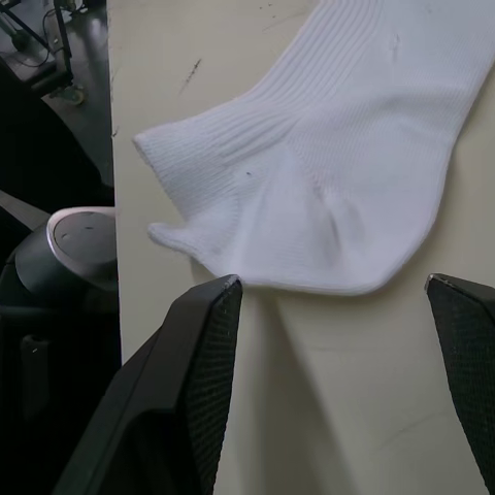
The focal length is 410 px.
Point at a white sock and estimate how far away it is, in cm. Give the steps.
Pixel: (304, 185)
Edges: (137, 146), (453, 146)
Size in the image = 453 - 137 = 316 px
Actual size ~ 10.6 cm
Depth = focal length * actual size / size in the image = 410 * 10.6 / 316 = 13.8 cm
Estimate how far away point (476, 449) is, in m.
0.08
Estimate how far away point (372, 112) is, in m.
0.13
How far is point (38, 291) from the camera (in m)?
0.29
